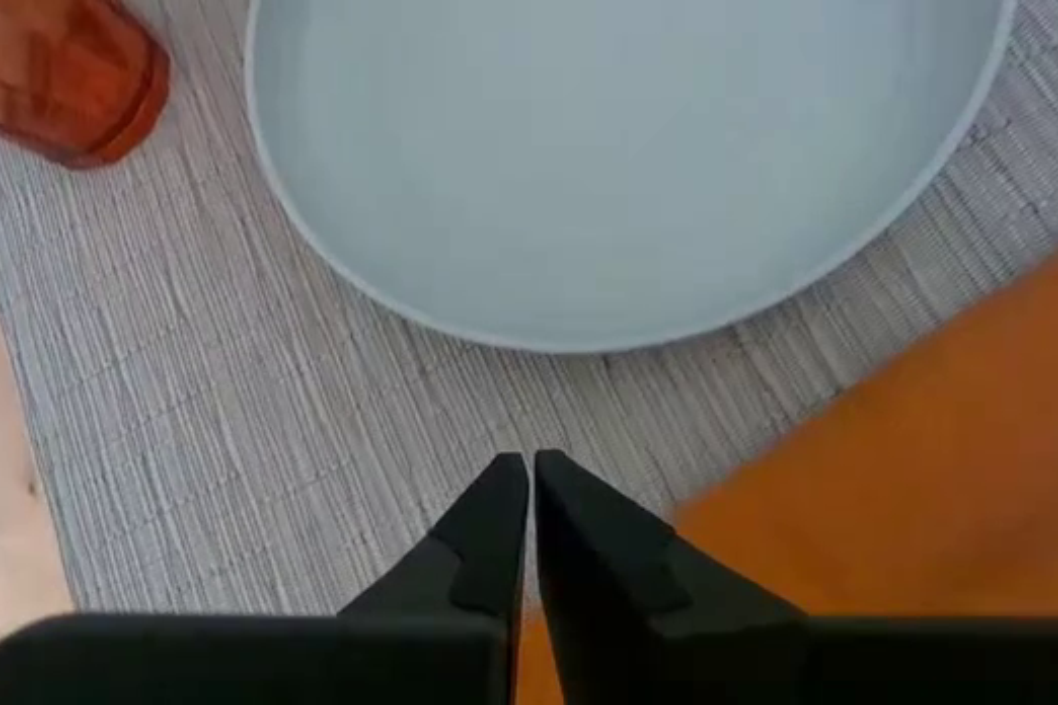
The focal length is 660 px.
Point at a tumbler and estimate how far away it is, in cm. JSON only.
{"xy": [11, 73], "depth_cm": 19.3}
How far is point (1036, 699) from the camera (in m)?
0.035
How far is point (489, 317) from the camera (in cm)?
17.9
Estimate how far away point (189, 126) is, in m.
0.234
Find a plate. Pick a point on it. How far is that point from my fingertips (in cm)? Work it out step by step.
Where the fingertips would meet: at (532, 486), depth ≈ 11.0 cm
Plate: at (631, 165), depth ≈ 18.9 cm
Forward = object depth - fingertip depth = 18.9 - 11.0 = 7.9 cm
Right of the fingertips ≈ 3.6 cm
Down from the fingertips ≈ -7.9 cm
Distance = sqrt(forward^2 + right^2 + down^2) = sqrt(7.9^2 + 3.6^2 + (-7.9)^2) = 11.7 cm
